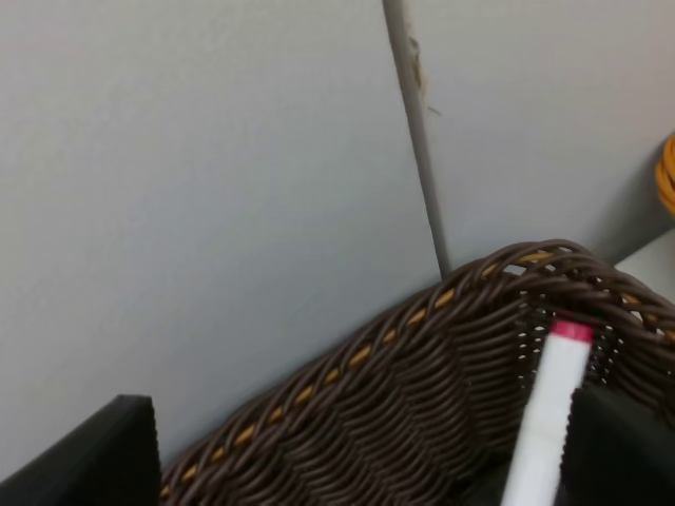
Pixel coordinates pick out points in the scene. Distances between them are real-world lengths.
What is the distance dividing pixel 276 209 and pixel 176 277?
0.052 metres

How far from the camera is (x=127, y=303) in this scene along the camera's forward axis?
271 mm

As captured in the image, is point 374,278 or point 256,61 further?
point 374,278

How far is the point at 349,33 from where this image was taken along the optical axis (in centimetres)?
24.9

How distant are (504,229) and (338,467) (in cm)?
15.1

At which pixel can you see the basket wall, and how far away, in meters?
(401, 385), 0.307 meters

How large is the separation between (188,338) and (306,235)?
7.1 cm

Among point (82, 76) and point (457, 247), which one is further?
point (457, 247)

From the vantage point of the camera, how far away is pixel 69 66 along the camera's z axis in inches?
8.20

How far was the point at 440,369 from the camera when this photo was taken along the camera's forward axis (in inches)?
12.29

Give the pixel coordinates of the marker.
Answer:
(548,414)

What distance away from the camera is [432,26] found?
0.259 m

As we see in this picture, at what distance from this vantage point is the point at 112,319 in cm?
27.2

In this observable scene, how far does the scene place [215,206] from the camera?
0.265 metres

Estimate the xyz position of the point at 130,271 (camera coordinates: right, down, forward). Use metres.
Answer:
(-0.085, 0.009, 0.264)

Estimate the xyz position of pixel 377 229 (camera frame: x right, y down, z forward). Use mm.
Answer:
(19, -10, 305)

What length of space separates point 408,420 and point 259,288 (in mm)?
98

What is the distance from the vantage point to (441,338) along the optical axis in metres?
0.307

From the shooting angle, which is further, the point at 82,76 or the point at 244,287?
the point at 244,287
